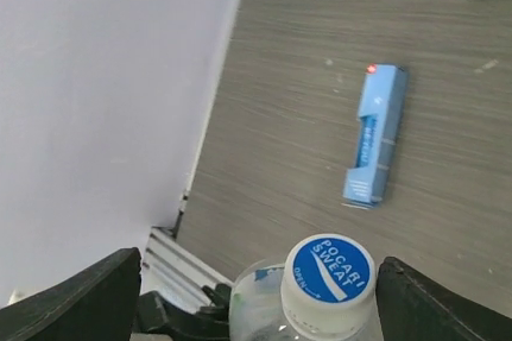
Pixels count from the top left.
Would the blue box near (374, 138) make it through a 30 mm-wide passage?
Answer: no
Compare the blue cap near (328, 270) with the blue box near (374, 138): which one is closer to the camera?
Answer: blue cap
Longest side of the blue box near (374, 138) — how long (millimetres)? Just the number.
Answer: 166
